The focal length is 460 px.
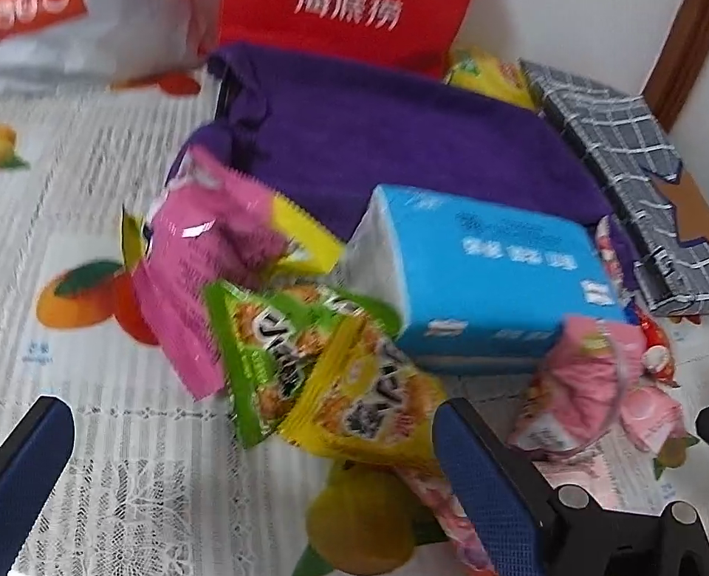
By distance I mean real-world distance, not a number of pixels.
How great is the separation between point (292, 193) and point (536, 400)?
7.02 inches

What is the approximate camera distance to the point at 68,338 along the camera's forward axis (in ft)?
0.617

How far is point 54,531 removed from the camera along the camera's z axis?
13.4 centimetres

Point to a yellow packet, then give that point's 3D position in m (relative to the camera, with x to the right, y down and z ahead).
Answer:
(359, 397), at (0.003, 0.042, 0.173)

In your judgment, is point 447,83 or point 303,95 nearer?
point 303,95

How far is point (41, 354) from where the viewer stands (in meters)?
0.178

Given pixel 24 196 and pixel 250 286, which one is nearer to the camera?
pixel 250 286

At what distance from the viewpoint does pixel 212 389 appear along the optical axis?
18.1 cm

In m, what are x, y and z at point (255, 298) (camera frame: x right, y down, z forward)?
(-0.039, 0.004, 0.177)

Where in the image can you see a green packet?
(263, 345)

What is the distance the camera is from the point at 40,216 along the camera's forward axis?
224mm

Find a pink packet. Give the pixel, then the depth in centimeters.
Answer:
[211,249], 17.6 centimeters

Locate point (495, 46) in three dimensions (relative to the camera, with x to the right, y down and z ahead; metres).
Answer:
(0.206, -0.315, 0.529)

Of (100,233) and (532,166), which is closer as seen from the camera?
(100,233)

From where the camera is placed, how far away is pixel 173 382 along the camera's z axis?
19.5cm

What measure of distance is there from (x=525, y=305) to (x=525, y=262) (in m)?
0.028

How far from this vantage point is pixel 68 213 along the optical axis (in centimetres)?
23.3

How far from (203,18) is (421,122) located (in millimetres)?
246

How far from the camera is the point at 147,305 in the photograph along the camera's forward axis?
0.188m

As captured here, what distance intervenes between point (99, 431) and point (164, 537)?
56mm

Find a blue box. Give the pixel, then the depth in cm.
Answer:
(484, 272), 21.6 cm
